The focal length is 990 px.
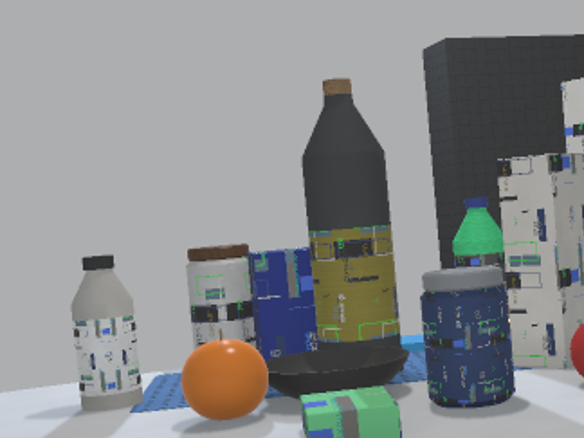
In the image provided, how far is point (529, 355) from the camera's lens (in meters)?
0.97

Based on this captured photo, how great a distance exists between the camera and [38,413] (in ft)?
3.32

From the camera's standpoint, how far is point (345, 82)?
103.9 cm

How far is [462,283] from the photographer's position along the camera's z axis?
31.88 inches

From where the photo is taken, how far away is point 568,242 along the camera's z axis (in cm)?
96.4

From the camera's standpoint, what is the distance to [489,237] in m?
1.23

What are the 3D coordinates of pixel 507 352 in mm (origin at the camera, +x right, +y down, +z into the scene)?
(182, 113, 820)

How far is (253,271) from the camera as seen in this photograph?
1119mm

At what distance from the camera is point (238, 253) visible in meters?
1.17

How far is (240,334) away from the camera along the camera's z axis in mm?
1164
